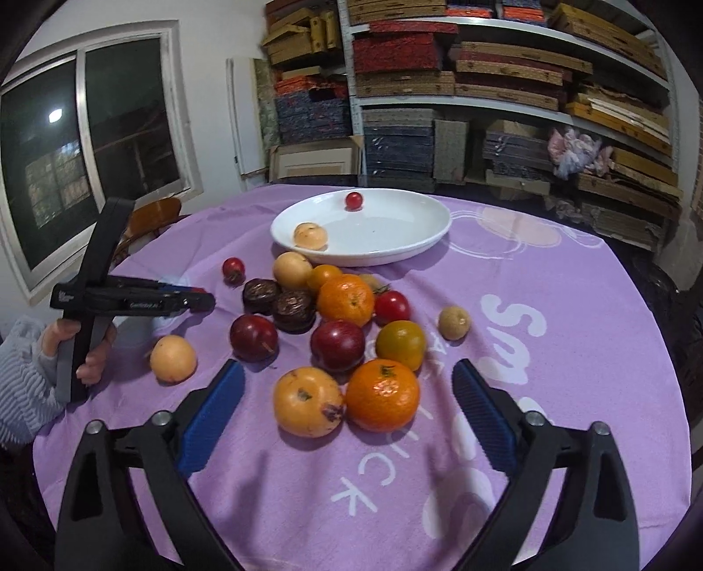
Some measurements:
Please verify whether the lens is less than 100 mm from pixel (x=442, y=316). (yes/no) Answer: No
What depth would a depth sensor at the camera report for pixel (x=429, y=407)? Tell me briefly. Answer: Depth: 165 mm.
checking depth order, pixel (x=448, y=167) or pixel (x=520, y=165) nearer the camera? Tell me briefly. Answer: The nearer one is pixel (x=520, y=165).
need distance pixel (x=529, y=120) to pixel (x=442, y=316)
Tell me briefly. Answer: Close to 1425 mm.
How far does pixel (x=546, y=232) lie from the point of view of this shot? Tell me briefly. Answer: It's 372 mm away.
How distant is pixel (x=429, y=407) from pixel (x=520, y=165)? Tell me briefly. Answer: Around 1353 mm, point to point.
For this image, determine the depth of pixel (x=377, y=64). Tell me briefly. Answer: Close to 983 mm.
